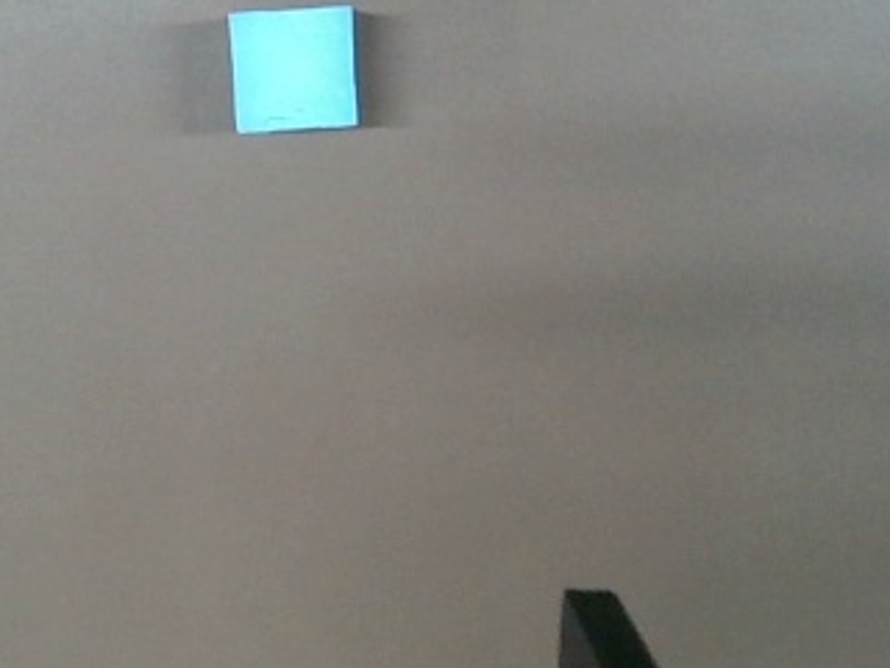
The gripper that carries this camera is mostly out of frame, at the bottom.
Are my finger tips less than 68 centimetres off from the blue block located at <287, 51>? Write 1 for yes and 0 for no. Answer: 1
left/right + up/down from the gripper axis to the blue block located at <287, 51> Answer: 0.2 centimetres left; 12.4 centimetres up
